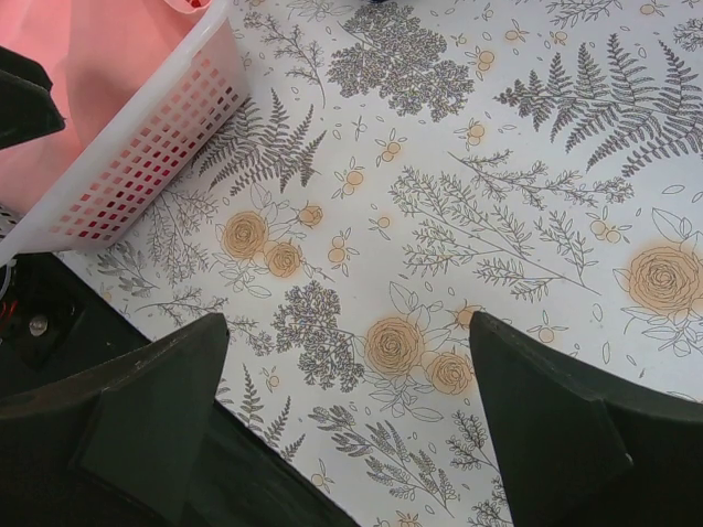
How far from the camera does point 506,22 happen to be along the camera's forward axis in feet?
1.065

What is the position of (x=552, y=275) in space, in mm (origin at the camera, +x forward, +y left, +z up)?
(278, -129, -8)

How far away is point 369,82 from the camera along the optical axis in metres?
0.346

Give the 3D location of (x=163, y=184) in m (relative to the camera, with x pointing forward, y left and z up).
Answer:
(0.364, 0.158, 0.066)

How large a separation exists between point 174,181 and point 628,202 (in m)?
0.348

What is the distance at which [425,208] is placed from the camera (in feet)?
1.020

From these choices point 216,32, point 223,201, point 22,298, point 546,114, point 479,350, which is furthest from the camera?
point 22,298

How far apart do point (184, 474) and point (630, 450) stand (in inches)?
4.02

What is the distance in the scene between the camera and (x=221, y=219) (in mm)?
356

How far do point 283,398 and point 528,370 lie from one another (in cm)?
23.9

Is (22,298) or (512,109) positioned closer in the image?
(512,109)

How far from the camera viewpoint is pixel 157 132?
307 millimetres

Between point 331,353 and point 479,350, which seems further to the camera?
point 331,353

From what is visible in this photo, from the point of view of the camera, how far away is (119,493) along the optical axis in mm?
81

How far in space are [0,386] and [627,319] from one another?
0.504 m

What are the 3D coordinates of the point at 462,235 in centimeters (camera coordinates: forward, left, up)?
(29.9, -7.7, 1.9)

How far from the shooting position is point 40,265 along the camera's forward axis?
1.308 ft

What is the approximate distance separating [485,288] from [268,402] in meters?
0.172

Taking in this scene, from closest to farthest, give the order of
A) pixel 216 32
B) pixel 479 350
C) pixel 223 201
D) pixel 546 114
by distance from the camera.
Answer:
1. pixel 479 350
2. pixel 216 32
3. pixel 546 114
4. pixel 223 201

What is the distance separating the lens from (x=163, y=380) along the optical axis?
10.0cm

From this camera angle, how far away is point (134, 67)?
0.933 feet

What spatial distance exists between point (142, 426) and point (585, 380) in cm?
9.2

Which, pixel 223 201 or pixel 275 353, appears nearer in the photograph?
pixel 275 353
